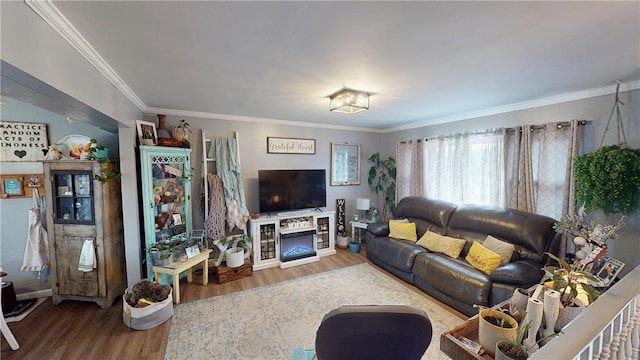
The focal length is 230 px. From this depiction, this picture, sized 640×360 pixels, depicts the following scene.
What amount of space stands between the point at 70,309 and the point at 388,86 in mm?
4120

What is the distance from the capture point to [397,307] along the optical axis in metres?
1.05

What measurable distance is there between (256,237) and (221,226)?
1.78 ft

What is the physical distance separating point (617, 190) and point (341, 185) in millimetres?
3404

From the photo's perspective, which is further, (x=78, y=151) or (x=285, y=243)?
(x=285, y=243)

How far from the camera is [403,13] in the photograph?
3.89 feet

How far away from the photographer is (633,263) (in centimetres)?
221

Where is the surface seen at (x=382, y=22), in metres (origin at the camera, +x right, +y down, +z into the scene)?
(0.34, -0.87, 1.27)

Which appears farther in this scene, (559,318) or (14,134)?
(14,134)

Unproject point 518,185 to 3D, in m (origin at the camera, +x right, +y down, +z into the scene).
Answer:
(2.53, 0.07, 2.92)

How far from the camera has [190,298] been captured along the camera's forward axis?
2.75 meters

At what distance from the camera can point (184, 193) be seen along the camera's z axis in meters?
3.16

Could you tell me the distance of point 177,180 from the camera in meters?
3.17

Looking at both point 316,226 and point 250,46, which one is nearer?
point 250,46

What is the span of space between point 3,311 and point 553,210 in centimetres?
606

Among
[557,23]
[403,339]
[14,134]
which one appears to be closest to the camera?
[403,339]

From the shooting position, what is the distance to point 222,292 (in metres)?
2.89

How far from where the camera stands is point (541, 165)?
2730mm

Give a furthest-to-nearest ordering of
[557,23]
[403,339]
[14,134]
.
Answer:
[14,134]
[557,23]
[403,339]

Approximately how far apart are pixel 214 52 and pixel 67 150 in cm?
254

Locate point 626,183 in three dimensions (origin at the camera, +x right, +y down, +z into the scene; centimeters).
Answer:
(263, 3, 197)

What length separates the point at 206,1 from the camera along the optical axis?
3.59 feet

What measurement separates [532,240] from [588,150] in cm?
112
